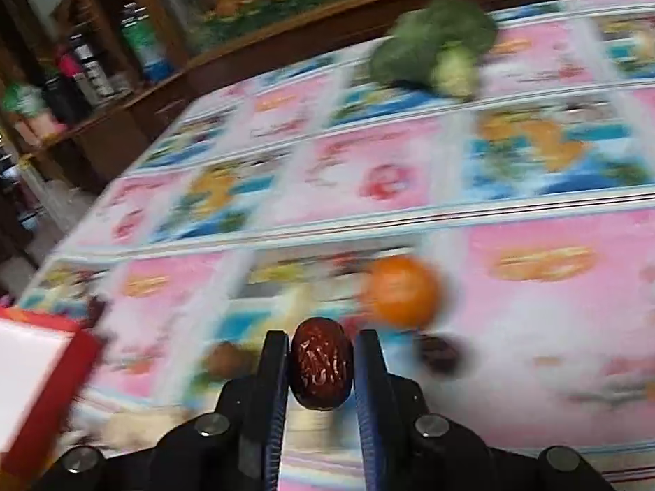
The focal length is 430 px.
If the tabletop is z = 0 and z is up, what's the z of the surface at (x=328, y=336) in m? Measured up from the tabletop, the surface at (x=328, y=336) is at 0.076 m.
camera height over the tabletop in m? The camera is 0.166 m above the tabletop.
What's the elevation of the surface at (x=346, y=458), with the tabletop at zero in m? The surface at (x=346, y=458) is 0.000 m above the tabletop.
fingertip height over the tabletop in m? To bring its tips level with the tabletop, the hand must descend 0.064 m.
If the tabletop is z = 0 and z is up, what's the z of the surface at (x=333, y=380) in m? Measured up from the tabletop, the surface at (x=333, y=380) is at 0.071 m.
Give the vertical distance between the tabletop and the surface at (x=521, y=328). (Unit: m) Measured up from the tabletop, the surface at (x=521, y=328) is at 0.000 m.
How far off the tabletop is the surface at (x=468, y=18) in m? Relative to the tabletop, the height of the surface at (x=468, y=18) is 0.061 m.
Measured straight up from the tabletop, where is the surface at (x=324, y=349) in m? The surface at (x=324, y=349) is 0.076 m above the tabletop.
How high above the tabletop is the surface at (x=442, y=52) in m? Relative to the tabletop, the height of the surface at (x=442, y=52) is 0.042 m.
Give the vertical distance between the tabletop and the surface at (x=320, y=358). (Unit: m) Measured up from the tabletop, the surface at (x=320, y=358) is at 0.076 m.
